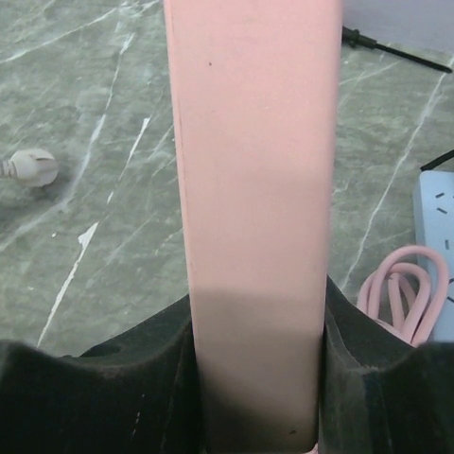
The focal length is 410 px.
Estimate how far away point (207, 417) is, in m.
0.095
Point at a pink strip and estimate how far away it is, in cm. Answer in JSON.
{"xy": [253, 49], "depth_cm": 6.7}
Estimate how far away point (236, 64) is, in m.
0.068
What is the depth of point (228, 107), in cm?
7.0
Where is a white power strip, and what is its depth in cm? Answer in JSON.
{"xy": [445, 203], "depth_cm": 31.5}
